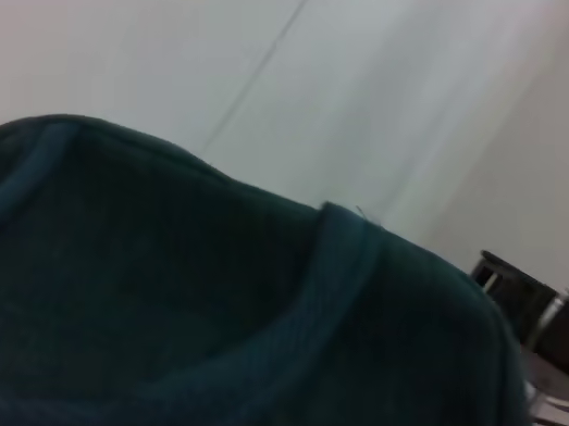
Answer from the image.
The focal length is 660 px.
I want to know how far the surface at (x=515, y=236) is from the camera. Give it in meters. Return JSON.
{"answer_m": 1.50}

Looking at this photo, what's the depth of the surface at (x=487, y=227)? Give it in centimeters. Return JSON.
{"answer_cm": 152}

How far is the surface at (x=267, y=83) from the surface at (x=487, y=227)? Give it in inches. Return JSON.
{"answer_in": 38}

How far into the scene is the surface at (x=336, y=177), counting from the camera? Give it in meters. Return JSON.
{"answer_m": 0.98}

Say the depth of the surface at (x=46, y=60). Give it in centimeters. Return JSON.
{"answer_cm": 47}

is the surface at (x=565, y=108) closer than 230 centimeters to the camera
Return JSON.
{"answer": true}

